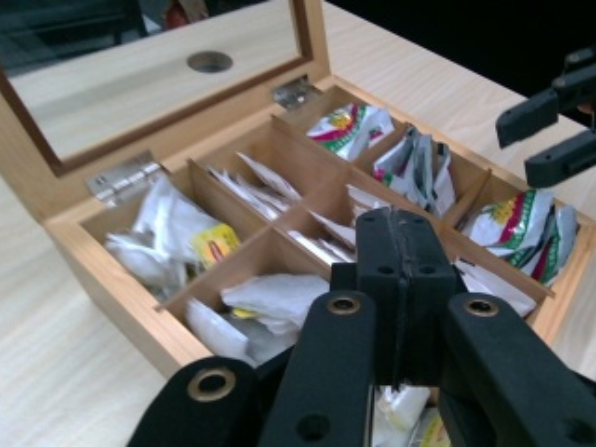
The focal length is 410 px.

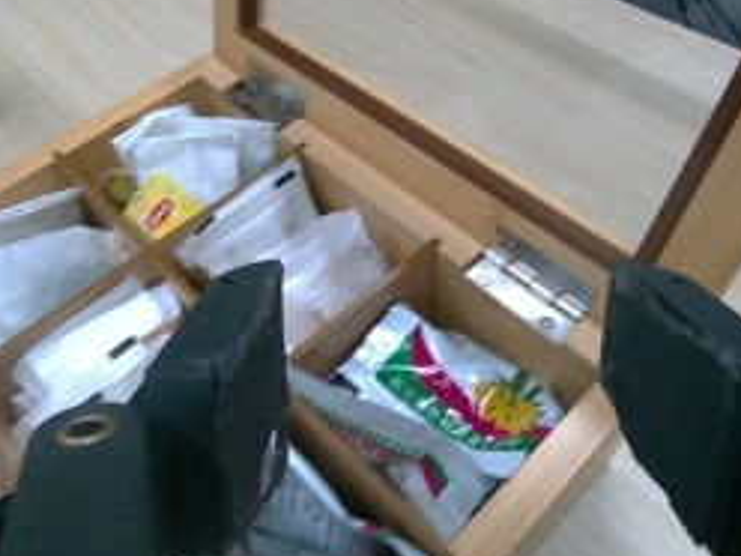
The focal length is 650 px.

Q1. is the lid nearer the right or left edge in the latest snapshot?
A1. Right

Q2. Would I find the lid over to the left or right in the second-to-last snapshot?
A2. Left

